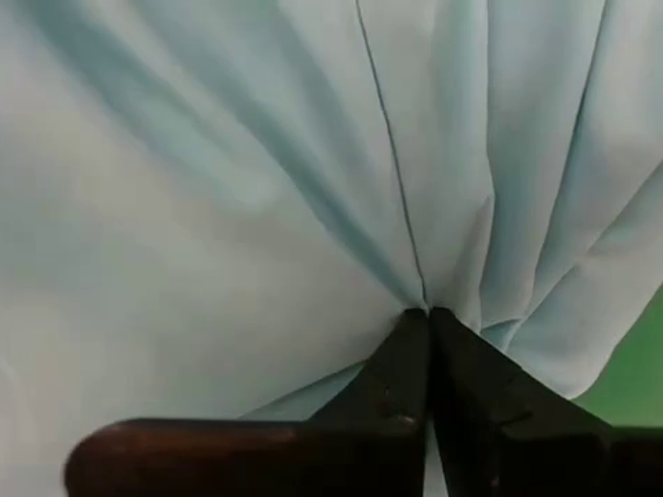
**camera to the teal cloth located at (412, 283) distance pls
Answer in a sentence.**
The depth is 10.6 centimetres.

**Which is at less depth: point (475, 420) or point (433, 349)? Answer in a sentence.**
It looks like point (475, 420) is nearer.

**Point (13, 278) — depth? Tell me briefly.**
Roughly 10.7 centimetres from the viewpoint.

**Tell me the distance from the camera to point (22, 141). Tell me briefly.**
Around 10.0 centimetres.

